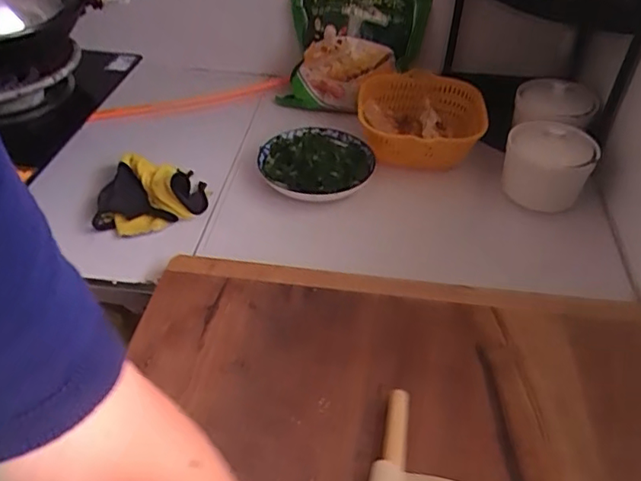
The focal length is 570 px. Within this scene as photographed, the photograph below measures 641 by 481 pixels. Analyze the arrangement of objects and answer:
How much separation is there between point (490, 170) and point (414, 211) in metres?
0.18

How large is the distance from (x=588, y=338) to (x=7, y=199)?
2.032 ft

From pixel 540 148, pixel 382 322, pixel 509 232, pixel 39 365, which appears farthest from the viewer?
pixel 509 232

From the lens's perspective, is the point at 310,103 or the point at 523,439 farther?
the point at 310,103

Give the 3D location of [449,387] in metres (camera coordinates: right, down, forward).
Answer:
(0.134, 0.152, 0.589)

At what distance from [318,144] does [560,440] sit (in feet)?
1.69

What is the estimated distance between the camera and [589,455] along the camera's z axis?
0.54 m

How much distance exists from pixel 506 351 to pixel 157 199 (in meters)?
0.51

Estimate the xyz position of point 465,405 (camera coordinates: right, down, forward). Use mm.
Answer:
(146, 166, 572)

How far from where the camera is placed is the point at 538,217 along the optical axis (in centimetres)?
88.9

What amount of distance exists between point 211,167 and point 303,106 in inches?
8.20

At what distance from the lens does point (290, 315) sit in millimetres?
669

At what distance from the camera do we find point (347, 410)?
56.3 centimetres

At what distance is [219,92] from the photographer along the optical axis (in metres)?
1.11

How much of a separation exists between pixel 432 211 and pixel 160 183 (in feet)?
1.53

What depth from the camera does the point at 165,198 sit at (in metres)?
0.81

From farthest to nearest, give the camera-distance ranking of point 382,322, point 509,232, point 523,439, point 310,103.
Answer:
point 310,103 > point 509,232 > point 382,322 > point 523,439

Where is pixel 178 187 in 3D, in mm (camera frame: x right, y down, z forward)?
(-204, -76, 819)

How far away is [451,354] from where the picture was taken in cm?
61.7

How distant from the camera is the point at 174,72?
110.4 centimetres

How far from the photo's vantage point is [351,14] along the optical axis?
3.453 feet

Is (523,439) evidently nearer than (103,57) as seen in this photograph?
Yes

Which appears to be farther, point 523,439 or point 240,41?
point 240,41
